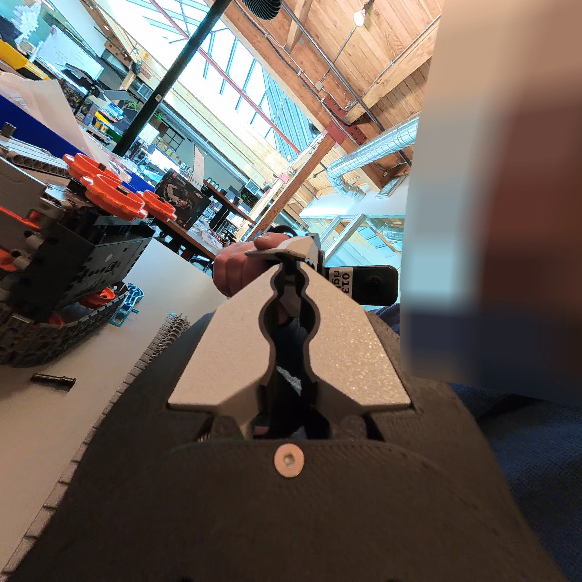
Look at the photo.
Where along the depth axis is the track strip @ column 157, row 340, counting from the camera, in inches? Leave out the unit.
11.5
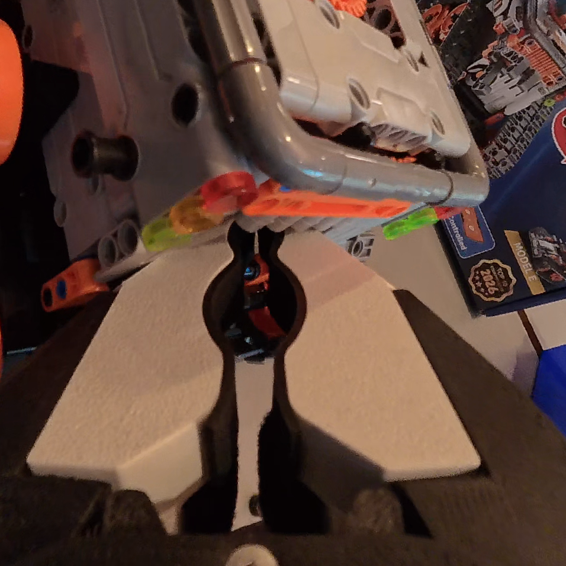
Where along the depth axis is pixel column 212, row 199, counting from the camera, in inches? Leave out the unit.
2.8
